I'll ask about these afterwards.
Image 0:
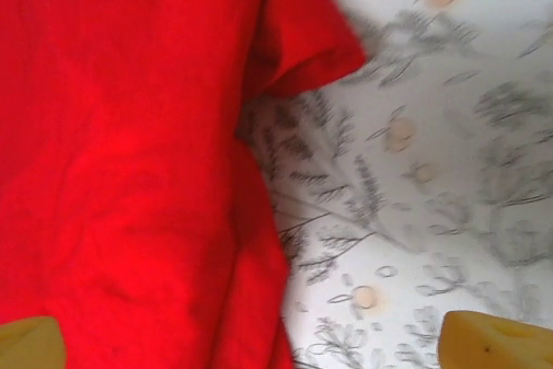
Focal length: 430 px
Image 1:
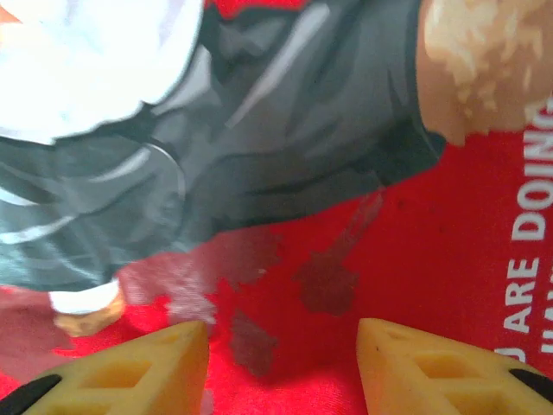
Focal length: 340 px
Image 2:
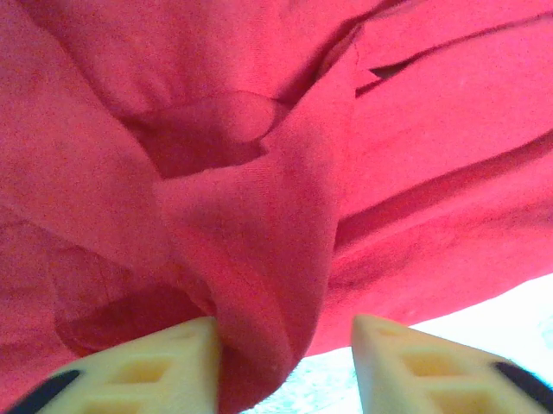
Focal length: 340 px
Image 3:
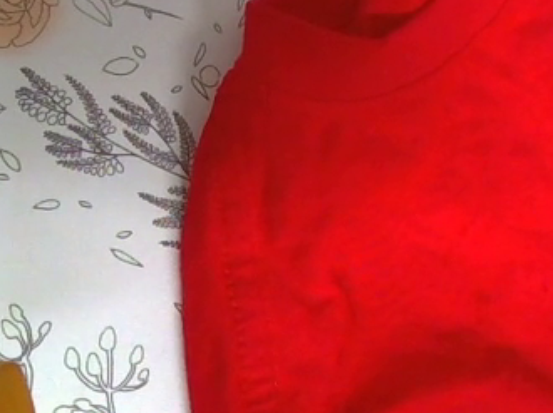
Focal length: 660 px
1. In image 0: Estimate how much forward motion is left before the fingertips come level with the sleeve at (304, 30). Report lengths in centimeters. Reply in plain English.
Close to 11.9 centimeters.
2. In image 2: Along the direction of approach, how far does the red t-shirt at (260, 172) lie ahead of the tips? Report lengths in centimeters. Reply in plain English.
I'd say 4.0 centimeters.
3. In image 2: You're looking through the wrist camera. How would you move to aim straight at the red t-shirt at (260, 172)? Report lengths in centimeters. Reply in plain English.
Move 0.8 centimeters left and 3.2 centimeters up to align with the red t-shirt at (260, 172).
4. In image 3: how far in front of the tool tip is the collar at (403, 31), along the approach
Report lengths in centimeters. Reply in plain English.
Something like 11.9 centimeters.
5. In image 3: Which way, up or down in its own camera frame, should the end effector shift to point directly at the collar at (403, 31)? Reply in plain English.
Up, as the camera sees it.
